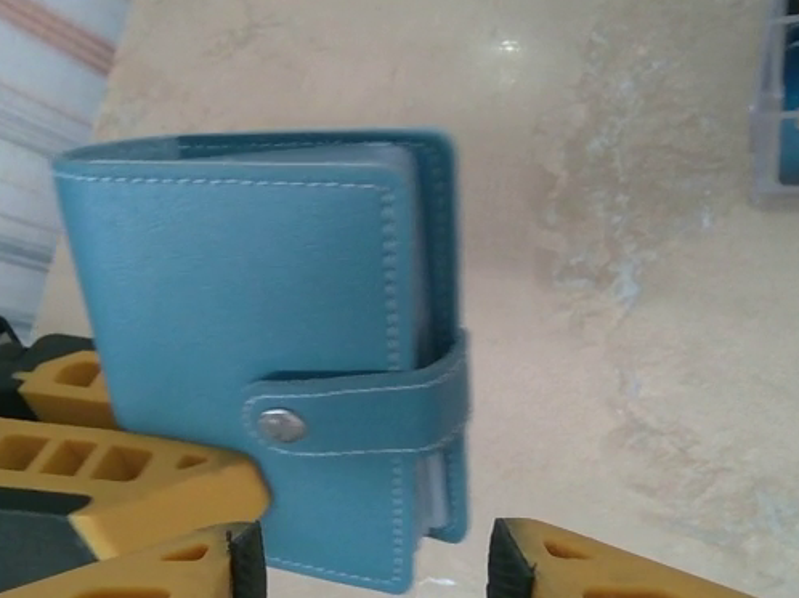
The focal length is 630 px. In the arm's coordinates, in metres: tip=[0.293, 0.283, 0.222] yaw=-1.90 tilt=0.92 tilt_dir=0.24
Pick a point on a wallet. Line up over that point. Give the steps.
Wallet: pixel (243, 342)
Where the gripper would land: (676, 516)
Gap right in the image ≈ -0.035 m
Gap up in the image ≈ 0.037 m
Image right, in the arm's axes = (cos(yaw), sin(yaw)) = (cos(-1.90), sin(-1.90)) = (-0.323, -0.946)
Image up, in the arm's axes = (-sin(yaw), cos(yaw)) = (0.946, -0.323)
Move = gap right * image right + gap up * image up = -0.035 * (-0.323, -0.946) + 0.037 * (0.946, -0.323) = (0.046, 0.021) m
Goal = tip + move = (0.293, 0.283) + (0.046, 0.021) = (0.339, 0.304) m
Length of the move = sqrt(0.046^2 + 0.021^2) = 0.051 m
Lined up before the move (within 0.02 m)? 0.051 >= 0.02, so no
